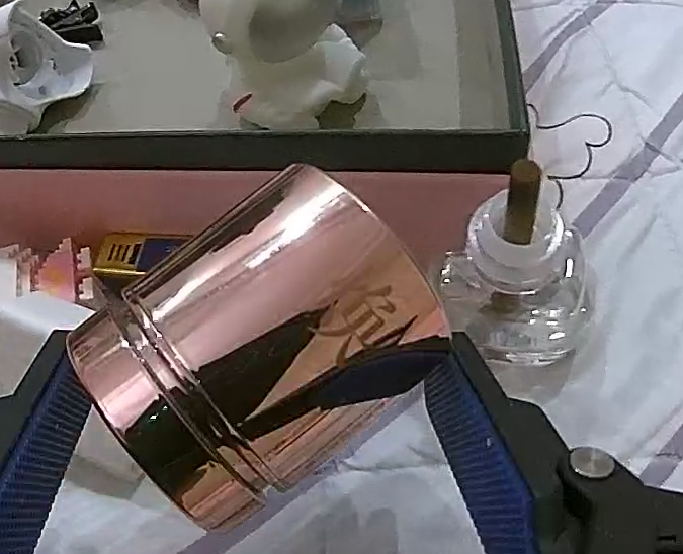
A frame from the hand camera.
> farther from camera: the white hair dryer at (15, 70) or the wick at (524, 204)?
The white hair dryer
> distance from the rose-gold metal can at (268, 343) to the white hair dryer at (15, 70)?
7.6in
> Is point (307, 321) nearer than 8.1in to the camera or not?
Yes
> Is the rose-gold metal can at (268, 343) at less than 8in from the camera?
Yes
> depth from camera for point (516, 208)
5.1in
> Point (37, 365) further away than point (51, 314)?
No
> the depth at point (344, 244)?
3.7in
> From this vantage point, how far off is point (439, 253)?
7.0in
